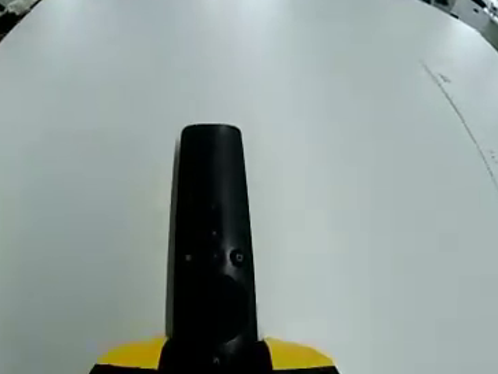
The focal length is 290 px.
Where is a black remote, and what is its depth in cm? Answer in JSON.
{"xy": [212, 306], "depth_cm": 12.2}
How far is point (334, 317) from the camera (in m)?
0.133
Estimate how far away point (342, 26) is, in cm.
29.3
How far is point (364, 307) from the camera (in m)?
0.135
